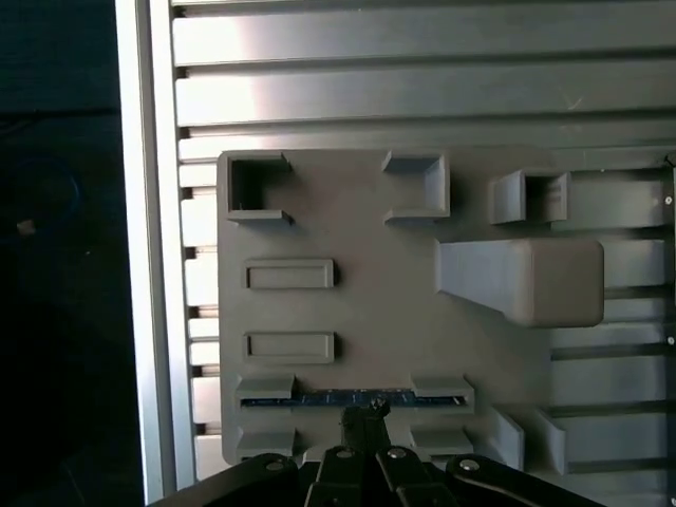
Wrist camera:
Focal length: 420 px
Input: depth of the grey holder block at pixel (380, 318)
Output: 10.7 inches.
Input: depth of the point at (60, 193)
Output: 44.0 inches.
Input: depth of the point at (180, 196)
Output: 10.9 inches.
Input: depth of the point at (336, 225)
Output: 10.6 inches.
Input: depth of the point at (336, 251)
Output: 10.7 inches.
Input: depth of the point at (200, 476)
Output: 11.0 inches.
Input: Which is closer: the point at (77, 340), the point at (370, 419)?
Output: The point at (370, 419).
